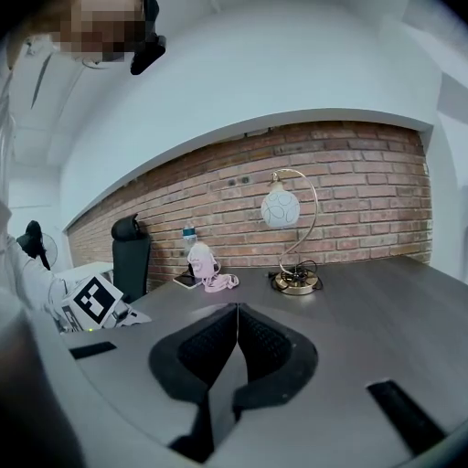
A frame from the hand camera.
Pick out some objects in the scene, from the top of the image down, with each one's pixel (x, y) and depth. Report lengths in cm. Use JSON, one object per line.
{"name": "clear plastic bottle", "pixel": [189, 238], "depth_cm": 69.3}
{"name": "black office chair", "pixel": [131, 246], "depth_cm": 79.1}
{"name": "pink fabric pouch", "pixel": [205, 267], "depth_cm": 57.9}
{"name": "smartphone", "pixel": [186, 280], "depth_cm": 59.4}

